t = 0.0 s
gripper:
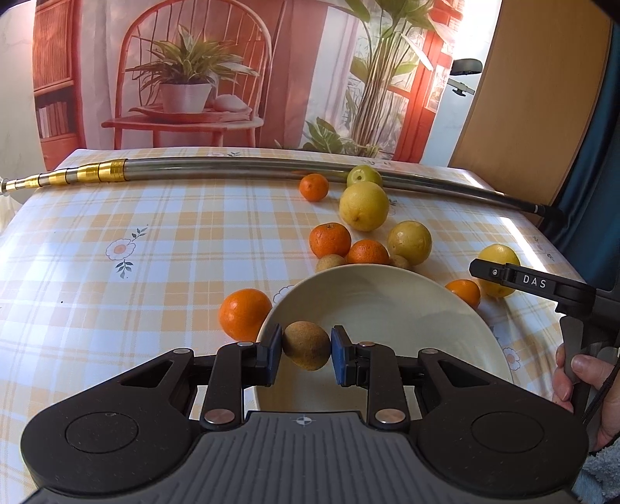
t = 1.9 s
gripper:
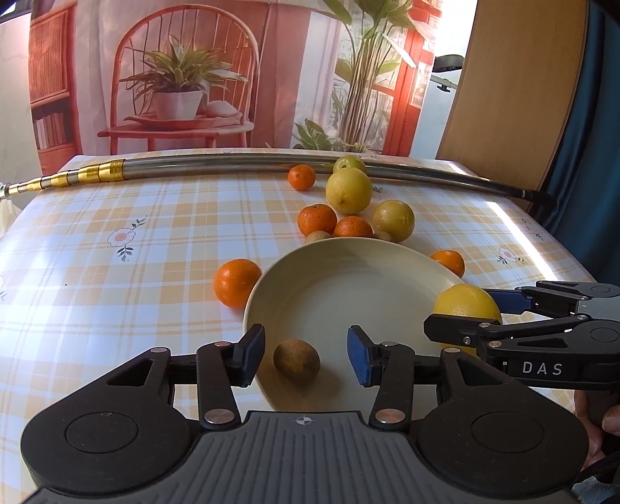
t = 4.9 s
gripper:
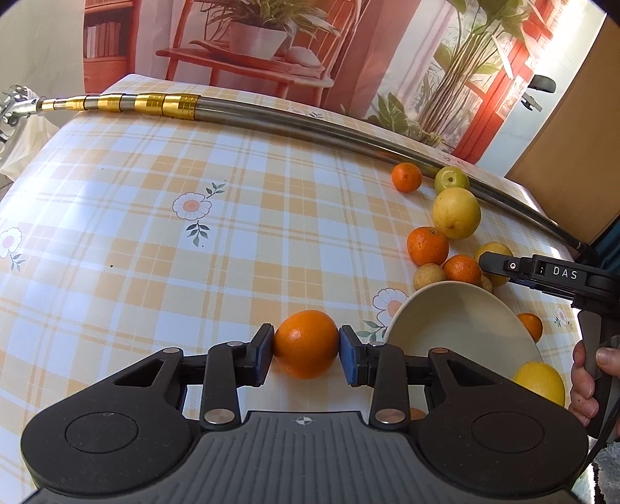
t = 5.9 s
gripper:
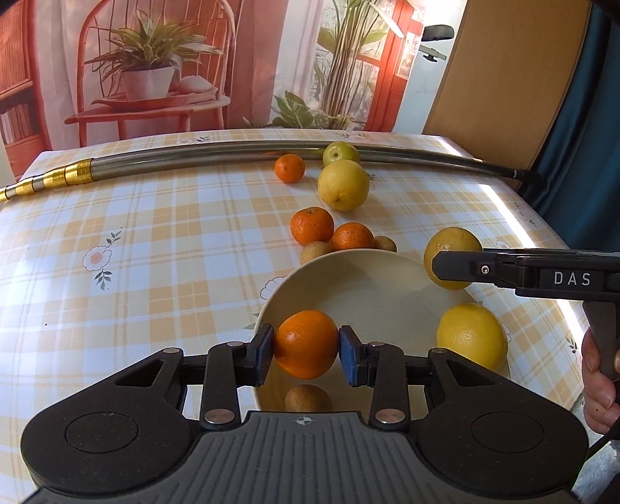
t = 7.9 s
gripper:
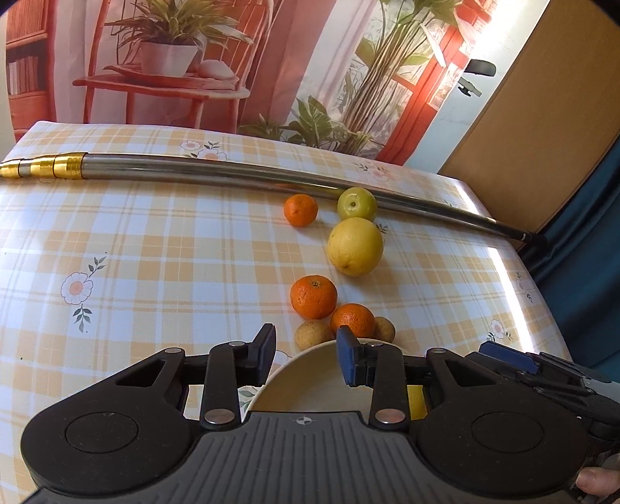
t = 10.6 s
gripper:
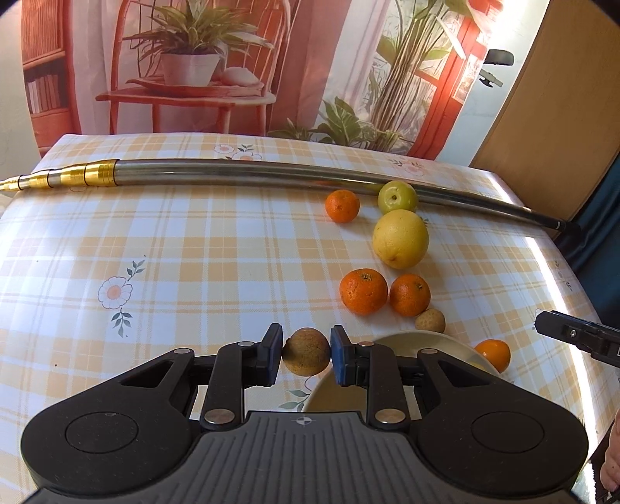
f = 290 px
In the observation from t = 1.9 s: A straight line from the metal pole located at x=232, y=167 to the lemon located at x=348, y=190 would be 16.9 centimetres long.
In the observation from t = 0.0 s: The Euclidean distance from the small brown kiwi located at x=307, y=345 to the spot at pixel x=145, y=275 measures 17.0 centimetres.
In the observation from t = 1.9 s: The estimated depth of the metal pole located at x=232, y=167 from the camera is 37.9 centimetres.
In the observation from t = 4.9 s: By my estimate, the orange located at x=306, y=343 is 12.9 centimetres from the camera.
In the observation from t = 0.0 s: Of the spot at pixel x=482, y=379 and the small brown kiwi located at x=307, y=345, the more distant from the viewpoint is the small brown kiwi located at x=307, y=345.
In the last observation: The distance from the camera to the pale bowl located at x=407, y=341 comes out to 20.3 centimetres.
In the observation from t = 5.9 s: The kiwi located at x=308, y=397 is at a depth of 14.9 centimetres.
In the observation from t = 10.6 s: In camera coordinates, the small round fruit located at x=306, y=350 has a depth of 12.9 centimetres.
